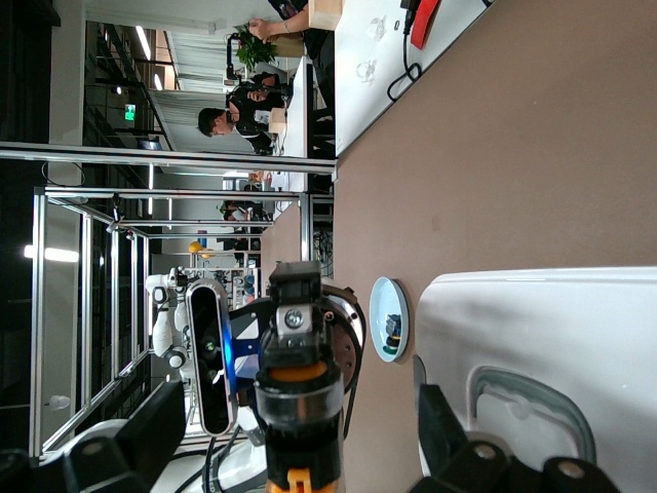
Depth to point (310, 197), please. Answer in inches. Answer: 77.5
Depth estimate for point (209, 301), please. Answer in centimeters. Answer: 29.9
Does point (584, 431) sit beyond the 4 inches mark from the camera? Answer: Yes
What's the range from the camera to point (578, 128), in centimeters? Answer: 41.4
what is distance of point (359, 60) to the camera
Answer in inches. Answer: 44.2
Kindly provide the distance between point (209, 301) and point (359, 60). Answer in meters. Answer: 1.019
